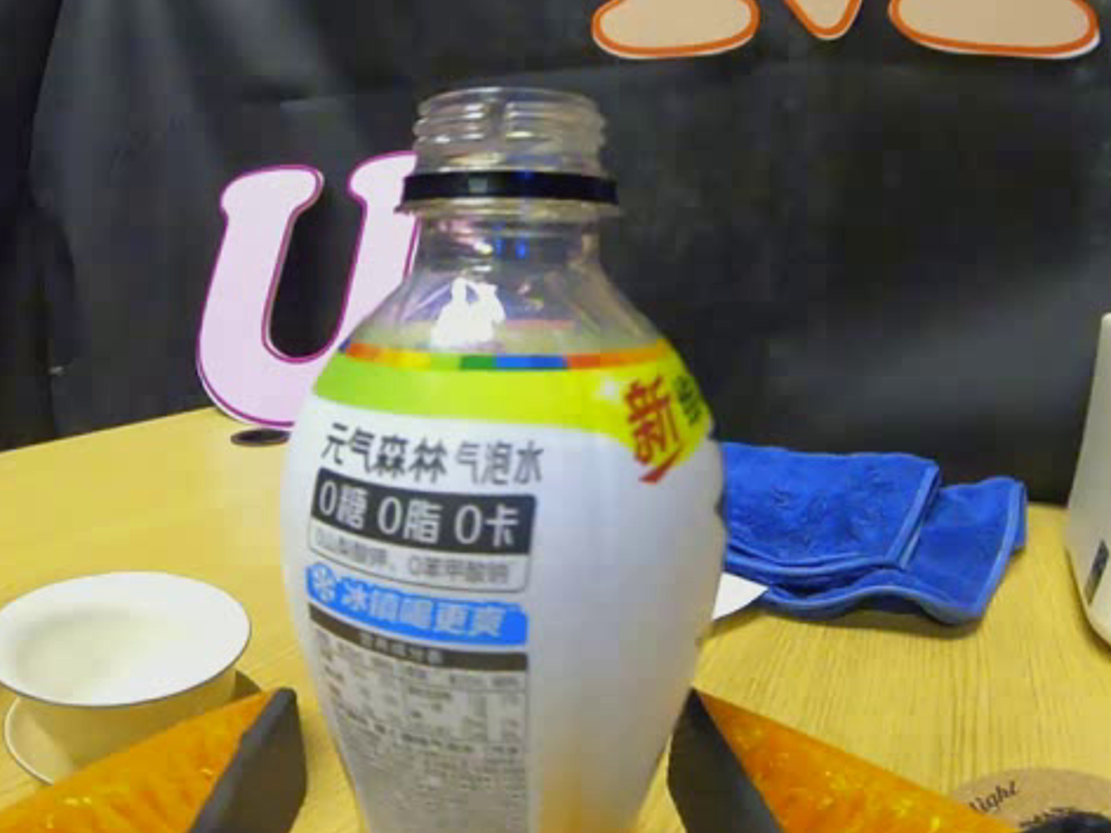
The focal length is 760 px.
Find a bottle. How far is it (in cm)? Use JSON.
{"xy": [500, 518], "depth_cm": 8.9}
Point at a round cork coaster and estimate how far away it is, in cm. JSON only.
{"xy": [1013, 796], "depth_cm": 17.2}
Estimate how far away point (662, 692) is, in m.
0.103
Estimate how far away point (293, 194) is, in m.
0.802
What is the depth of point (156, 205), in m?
0.848
